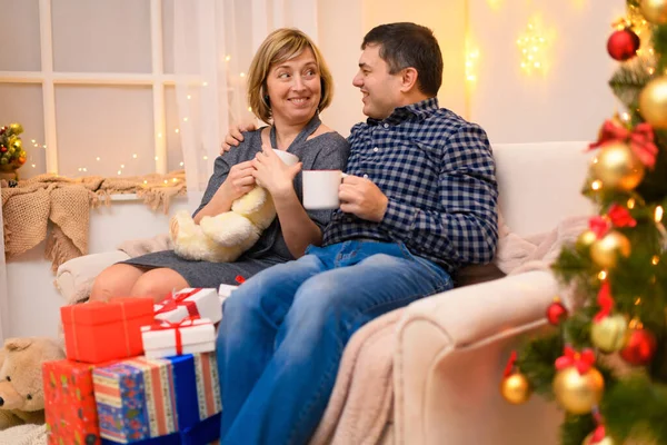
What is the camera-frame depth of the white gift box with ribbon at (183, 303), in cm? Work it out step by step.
Opposite edges: (154, 305), (222, 308)
True size across the line of sight ≈ 15.2 cm
Size in pixels = √((222 - 154)² + (308 - 305)²) = 68 px
Focal length ≈ 730 px
Distance from the camera = focal length × true size / size in pixels = 730 × 15.2 / 68 = 163.2 cm
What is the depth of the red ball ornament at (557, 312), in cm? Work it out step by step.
Opposite edges: (547, 320), (565, 306)
True size across the line of sight ≈ 3.5 cm
Size in pixels = √((565 - 547)² + (320 - 306)²) = 23 px
Distance from the camera = focal length × true size / size in pixels = 730 × 3.5 / 23 = 111.1 cm
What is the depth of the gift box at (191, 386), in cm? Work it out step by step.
Opposite edges: (181, 355), (192, 427)
True size across the line of sight ≈ 15.0 cm
Size in pixels = √((192 - 181)² + (427 - 355)²) = 73 px
Distance from the camera = focal length × true size / size in pixels = 730 × 15.0 / 73 = 150.0 cm
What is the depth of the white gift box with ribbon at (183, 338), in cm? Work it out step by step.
Opposite edges: (142, 343), (216, 333)
True size across the line of sight ≈ 15.4 cm
Size in pixels = √((216 - 142)² + (343 - 333)²) = 75 px
Distance from the camera = focal length × true size / size in pixels = 730 × 15.4 / 75 = 149.9 cm
